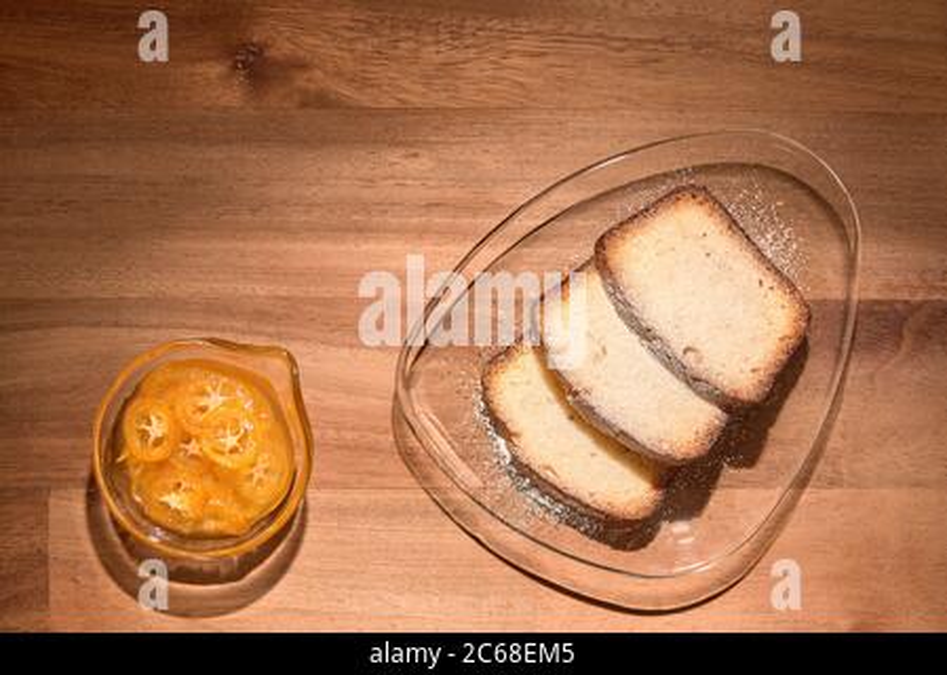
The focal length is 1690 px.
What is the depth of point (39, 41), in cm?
81.7
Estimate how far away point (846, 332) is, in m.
0.82
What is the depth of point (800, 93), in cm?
82.9
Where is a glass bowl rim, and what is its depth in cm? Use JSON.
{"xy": [287, 500], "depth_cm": 78.2}
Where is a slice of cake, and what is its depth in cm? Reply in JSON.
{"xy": [703, 296], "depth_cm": 79.7}
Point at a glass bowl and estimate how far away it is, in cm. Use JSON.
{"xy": [701, 490], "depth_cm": 81.7}
